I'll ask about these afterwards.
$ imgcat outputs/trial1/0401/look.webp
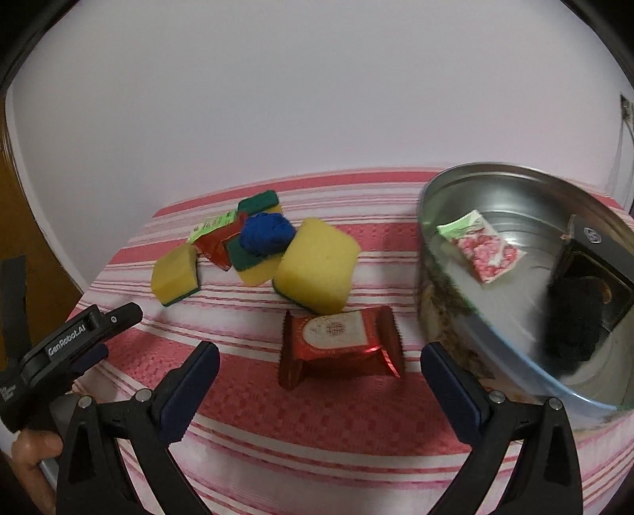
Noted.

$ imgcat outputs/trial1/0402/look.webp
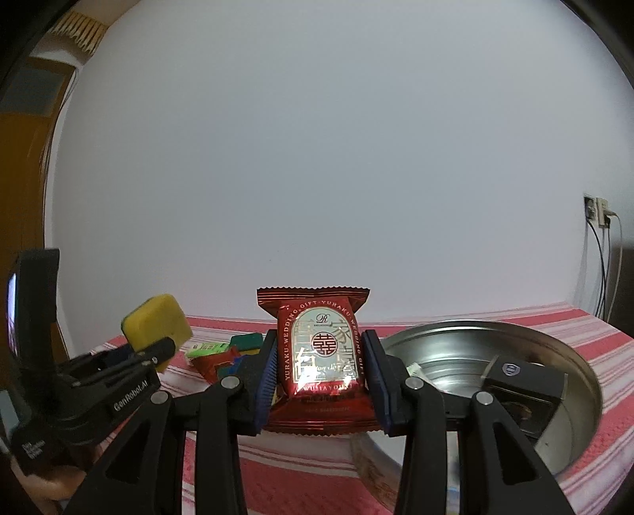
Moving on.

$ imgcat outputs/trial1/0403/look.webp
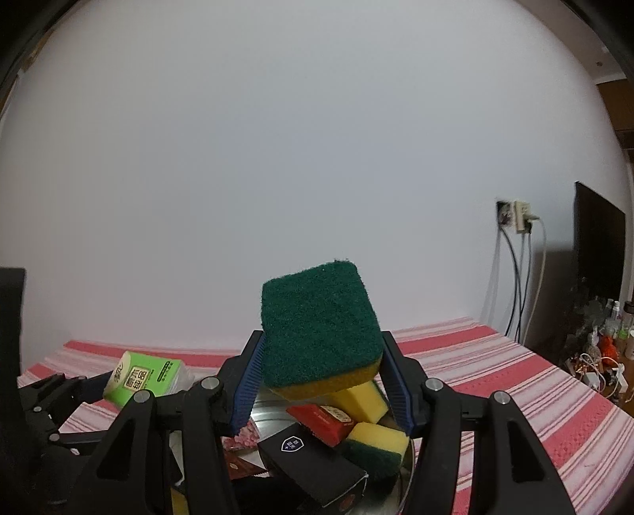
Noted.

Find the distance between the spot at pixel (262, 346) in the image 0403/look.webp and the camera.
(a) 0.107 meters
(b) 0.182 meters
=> a
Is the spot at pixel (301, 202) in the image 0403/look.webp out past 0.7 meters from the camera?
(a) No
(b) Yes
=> a
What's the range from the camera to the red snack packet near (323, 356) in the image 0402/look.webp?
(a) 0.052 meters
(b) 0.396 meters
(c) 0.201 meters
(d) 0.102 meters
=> d
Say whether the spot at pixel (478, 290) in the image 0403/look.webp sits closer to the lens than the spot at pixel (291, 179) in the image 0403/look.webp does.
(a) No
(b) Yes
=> a
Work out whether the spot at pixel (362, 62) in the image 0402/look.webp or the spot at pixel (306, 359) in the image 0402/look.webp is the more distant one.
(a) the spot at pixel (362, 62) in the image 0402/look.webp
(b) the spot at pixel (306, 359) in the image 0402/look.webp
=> a
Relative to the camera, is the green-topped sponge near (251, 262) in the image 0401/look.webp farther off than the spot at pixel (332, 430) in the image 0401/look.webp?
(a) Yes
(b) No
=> a
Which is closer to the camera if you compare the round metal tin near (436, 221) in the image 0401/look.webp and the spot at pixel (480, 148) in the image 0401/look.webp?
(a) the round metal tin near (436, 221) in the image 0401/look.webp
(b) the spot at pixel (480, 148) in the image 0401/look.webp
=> a
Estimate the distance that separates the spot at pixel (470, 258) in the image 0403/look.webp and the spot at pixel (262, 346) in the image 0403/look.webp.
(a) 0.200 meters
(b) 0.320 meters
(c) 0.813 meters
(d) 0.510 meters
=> d
